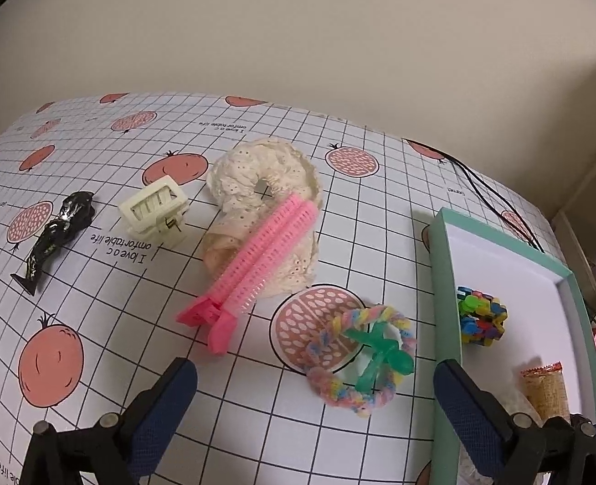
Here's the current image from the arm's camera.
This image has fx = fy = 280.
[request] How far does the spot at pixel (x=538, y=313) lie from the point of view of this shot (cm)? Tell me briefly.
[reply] The camera is separated from the spot at pixel (x=538, y=313) by 21.2 centimetres.
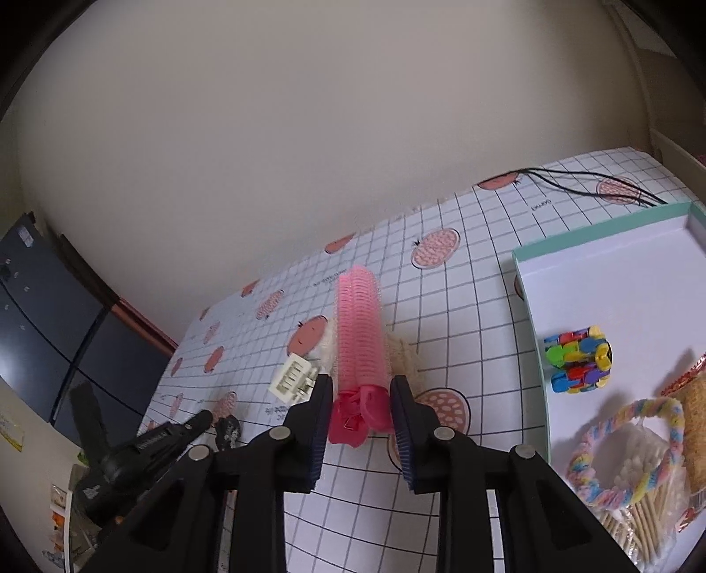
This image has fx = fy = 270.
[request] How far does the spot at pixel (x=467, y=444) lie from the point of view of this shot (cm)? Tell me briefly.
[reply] The camera is separated from the spot at pixel (x=467, y=444) by 7.0 centimetres.
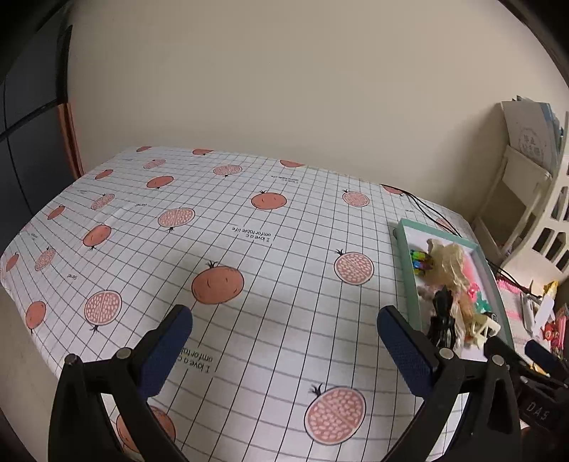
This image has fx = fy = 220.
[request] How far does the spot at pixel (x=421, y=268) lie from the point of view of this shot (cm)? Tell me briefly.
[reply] The camera is separated from the spot at pixel (x=421, y=268) by 30.1 centimetres.
